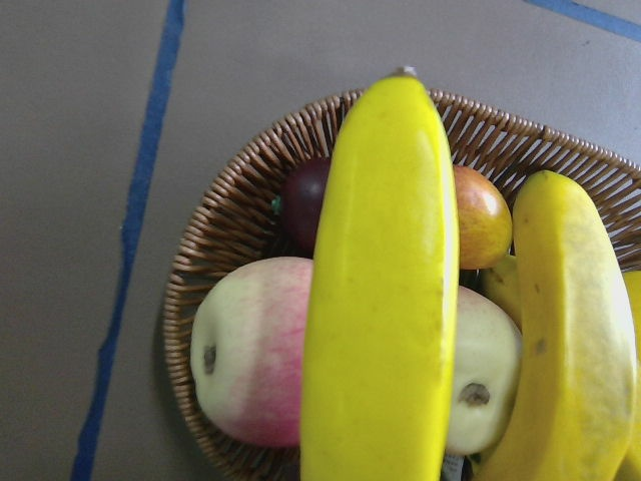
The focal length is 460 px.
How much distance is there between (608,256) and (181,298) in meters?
0.194

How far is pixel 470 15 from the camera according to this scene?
0.907 ft

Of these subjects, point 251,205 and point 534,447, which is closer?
point 534,447

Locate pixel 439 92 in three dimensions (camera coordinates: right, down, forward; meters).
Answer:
(0.058, -0.072, 0.227)

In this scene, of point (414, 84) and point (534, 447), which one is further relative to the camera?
point (534, 447)

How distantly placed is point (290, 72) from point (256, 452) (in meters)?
0.200

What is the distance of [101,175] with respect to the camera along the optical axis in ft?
0.802

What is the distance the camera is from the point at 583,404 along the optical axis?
0.178m

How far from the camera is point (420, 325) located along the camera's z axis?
112 mm

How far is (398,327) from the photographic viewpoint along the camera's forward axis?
0.112 meters

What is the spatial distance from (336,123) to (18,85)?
0.163 m

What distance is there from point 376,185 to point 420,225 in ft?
0.052

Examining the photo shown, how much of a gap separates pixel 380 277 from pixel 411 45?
0.662 feet

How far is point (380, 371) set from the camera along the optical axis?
0.111 metres

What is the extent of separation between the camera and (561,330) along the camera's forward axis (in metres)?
0.189

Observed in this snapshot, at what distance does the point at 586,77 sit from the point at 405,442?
0.280m

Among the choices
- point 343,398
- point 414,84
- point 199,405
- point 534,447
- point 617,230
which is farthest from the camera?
point 617,230

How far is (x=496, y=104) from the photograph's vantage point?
28.3 centimetres

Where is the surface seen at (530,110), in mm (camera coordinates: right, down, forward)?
(129, -80, 287)

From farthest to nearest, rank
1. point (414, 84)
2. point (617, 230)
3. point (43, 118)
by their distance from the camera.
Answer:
point (617, 230) → point (43, 118) → point (414, 84)

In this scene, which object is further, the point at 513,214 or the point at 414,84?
the point at 513,214

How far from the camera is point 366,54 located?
26.6 centimetres

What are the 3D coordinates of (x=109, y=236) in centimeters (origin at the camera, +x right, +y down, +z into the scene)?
(-11.3, -0.1, 24.7)
